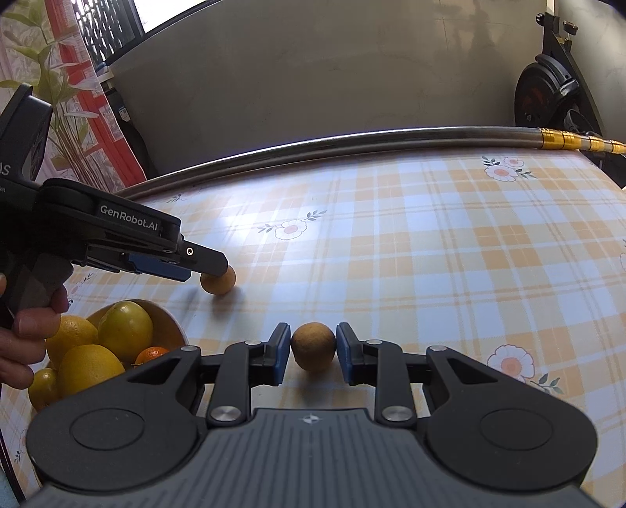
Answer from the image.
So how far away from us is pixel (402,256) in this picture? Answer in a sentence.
From where the picture was taken, pixel (402,256) is about 0.21 m away.
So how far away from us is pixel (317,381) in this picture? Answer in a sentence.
From where the picture was taken, pixel (317,381) is about 0.16 m away.
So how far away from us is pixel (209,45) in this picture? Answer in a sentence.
From where the picture was taken, pixel (209,45) is about 1.05 m away.
